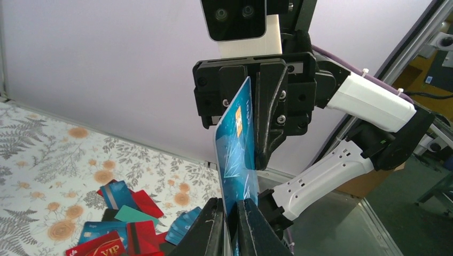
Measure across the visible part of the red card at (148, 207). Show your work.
Real span: about 8.2 cm
Endpoints: (135, 192), (157, 218)
Span in pixels = sqrt((157 - 135)^2 + (218 - 192)^2) = 34 px
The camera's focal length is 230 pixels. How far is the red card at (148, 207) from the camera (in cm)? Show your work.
Depth = focal length * real span / span in pixels = 230 * 8.2 / 34 = 55.5 cm
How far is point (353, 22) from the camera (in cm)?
56.9
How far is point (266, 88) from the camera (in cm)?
15.5
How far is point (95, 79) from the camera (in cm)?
65.8
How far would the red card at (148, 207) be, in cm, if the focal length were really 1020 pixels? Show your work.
Depth = focal length * real span / span in pixels = 1020 * 8.2 / 34 = 246.0 cm
